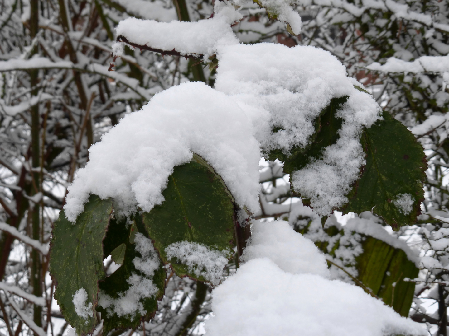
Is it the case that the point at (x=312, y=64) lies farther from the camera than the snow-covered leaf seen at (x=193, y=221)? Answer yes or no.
yes
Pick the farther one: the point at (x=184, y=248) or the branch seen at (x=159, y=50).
the branch seen at (x=159, y=50)
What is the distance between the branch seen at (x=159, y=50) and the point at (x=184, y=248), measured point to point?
approximately 12.7 cm
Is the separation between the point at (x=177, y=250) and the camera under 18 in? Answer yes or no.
yes
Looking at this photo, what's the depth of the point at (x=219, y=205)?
approximately 20.5 cm
